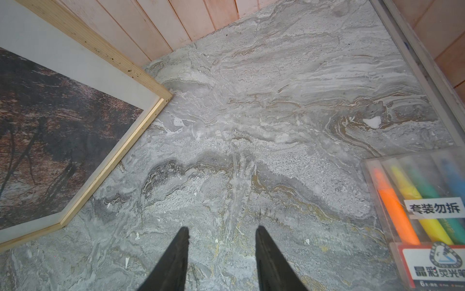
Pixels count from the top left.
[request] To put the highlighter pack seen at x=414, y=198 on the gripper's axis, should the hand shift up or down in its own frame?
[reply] Move down.
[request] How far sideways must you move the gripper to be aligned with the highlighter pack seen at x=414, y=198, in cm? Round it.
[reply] From here, 23 cm to the right.
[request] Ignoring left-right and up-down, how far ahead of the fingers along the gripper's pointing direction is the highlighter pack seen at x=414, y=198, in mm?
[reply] 81 mm ahead.
